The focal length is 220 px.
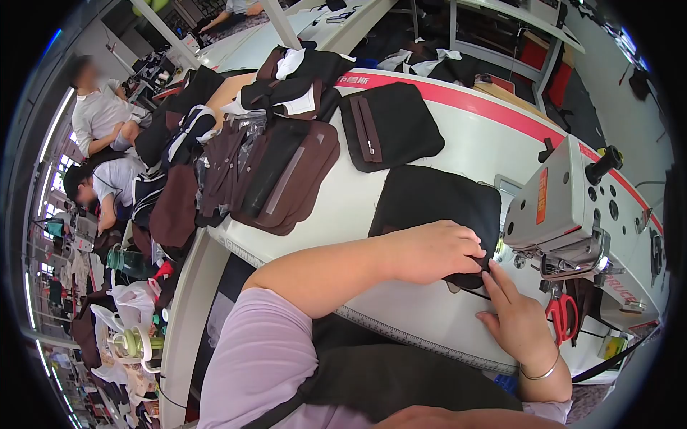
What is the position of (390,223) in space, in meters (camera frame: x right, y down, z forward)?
(0.076, 0.014, 0.349)

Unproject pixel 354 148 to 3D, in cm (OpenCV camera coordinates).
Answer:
(2.0, -12.2, 39.7)

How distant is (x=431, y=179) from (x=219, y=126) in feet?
1.986

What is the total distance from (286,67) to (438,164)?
1.362 ft

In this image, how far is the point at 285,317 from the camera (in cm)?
25.1

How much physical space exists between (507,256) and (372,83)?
17.99 inches

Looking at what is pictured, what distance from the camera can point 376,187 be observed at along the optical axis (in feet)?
1.226

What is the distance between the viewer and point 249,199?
16.50 inches

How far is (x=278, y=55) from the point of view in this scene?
0.445 meters

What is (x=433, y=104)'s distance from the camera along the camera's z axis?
383 millimetres

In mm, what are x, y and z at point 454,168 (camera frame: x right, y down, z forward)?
(190, -79, 340)

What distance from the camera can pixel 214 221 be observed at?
422 mm

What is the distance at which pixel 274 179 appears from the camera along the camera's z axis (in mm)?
416

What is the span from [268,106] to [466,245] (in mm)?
464

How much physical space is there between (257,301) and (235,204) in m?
0.239

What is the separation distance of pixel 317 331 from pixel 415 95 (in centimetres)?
55.8

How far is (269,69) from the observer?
0.472 m

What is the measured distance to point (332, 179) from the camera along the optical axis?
401 mm
